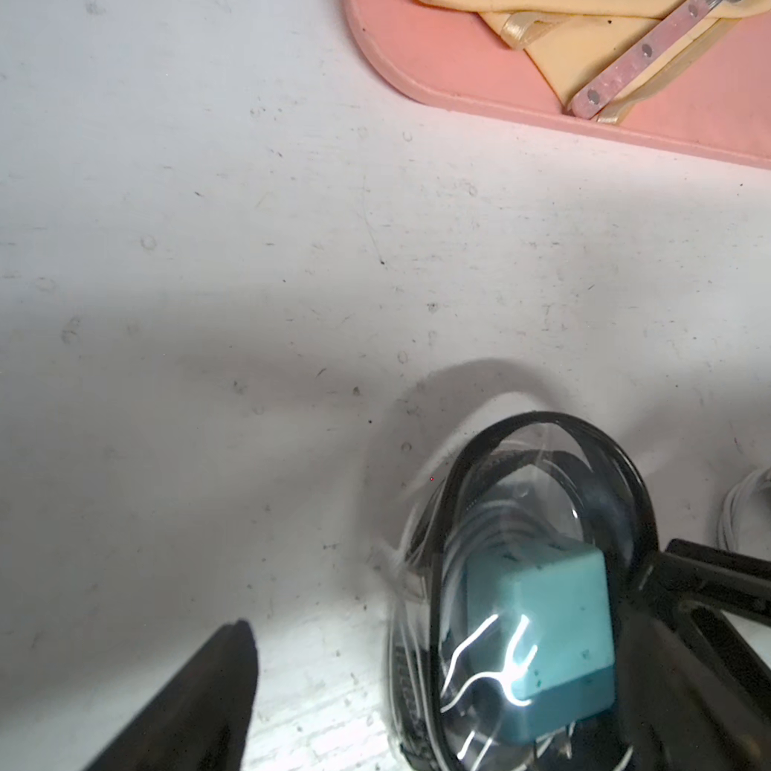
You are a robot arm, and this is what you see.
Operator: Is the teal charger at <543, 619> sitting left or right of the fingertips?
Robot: right
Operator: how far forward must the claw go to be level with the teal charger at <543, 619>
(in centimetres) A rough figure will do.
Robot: 3
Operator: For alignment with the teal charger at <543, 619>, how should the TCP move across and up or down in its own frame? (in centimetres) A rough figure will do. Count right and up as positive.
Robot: [3, -4]
